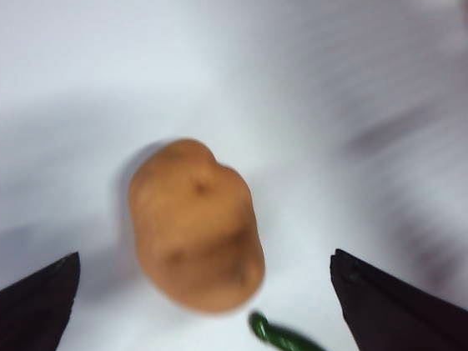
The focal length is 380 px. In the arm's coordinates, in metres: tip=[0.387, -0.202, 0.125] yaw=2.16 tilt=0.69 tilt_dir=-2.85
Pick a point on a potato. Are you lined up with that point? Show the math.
Potato: pixel (195, 224)
Spot straight below the gripper: (184, 273)
Gap right in the image ≈ 0.004 m
Gap up in the image ≈ 0.022 m
Image right, in the arm's axes = (cos(yaw), sin(yaw)) = (cos(2.16), sin(2.16)) = (-0.556, 0.831)
Image up, in the arm's axes = (-sin(yaw), cos(yaw)) = (-0.831, -0.556)
Move = gap right × image right + gap up × image up = 0.004 × (-0.556, 0.831) + 0.022 × (-0.831, -0.556) = (-0.021, -0.009) m
New position = tip + move = (0.387, -0.202) + (-0.021, -0.009) = (0.366, -0.211) m
Distance to move = √((-0.021)² + (-0.009)²) = 0.023 m
Lined up (within 0.02 m)? 0.023 ≥ 0.02, so no
